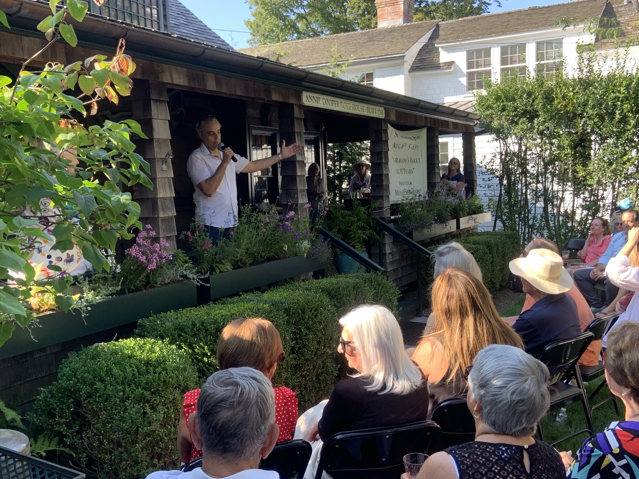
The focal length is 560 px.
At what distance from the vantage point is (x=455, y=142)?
742 inches

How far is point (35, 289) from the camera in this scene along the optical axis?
3070 mm

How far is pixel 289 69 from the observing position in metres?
5.96

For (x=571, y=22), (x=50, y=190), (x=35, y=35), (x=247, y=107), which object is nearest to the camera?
(x=50, y=190)

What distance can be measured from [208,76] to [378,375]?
3.78 meters

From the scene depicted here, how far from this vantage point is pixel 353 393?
264cm

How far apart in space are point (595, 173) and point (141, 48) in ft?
33.8

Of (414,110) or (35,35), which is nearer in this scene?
(35,35)

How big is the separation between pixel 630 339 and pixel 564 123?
10.8m

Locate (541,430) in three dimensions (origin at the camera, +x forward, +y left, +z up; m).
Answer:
(3.69, -1.47, -1.26)

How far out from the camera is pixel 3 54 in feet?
12.0

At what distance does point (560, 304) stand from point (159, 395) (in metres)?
2.76

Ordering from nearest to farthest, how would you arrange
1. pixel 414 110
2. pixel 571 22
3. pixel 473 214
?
1. pixel 414 110
2. pixel 473 214
3. pixel 571 22

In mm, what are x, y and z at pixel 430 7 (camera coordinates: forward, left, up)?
(32125, -6380, 13372)

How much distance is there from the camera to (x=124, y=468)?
9.90 ft

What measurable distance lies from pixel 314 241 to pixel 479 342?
3662 millimetres

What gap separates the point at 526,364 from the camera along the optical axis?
2.16 m

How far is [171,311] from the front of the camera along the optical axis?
4270 millimetres

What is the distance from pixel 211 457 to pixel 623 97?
469 inches

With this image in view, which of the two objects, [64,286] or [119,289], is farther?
[119,289]

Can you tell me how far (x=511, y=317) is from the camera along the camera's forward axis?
4773 mm

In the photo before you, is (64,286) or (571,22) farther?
(571,22)

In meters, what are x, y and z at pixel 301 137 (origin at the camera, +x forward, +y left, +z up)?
(6.92, 0.22, 1.26)
